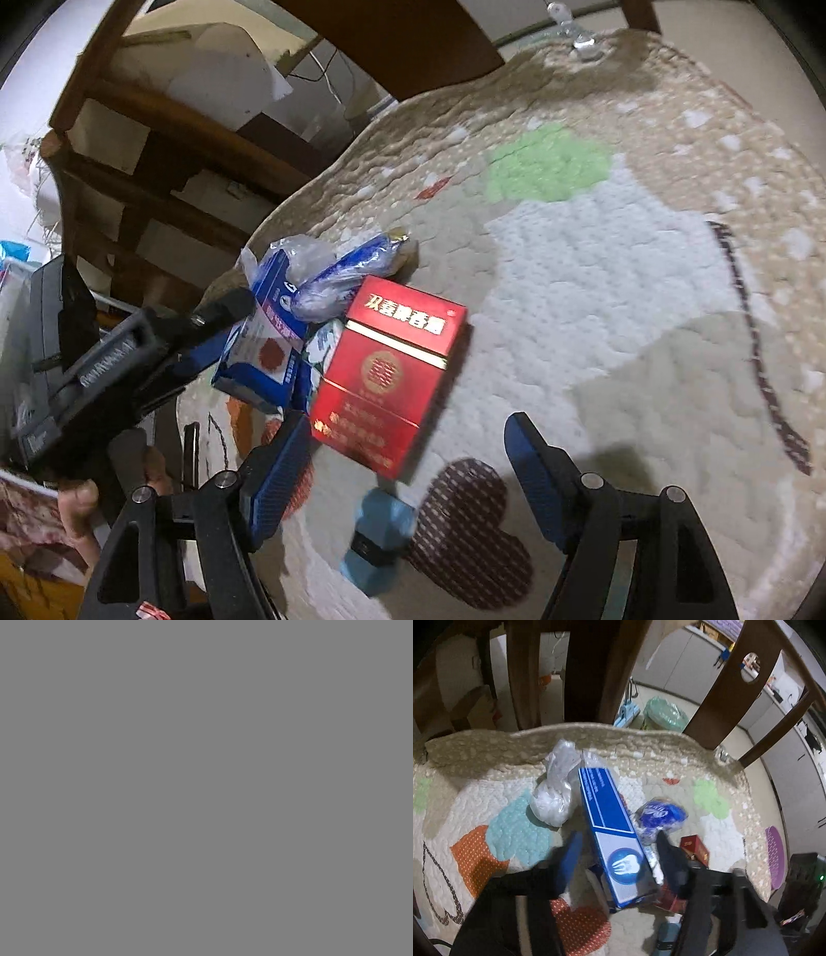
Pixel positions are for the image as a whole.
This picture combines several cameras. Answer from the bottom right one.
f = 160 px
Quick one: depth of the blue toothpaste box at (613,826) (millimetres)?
About 117 mm.

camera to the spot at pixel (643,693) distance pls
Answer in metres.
Maybe 1.166 m.

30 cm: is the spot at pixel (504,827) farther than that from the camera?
no

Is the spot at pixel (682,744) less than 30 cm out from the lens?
yes

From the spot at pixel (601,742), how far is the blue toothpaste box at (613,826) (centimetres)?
I get 13.3 cm.

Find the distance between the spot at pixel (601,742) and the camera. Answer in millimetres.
209 mm, roughly.

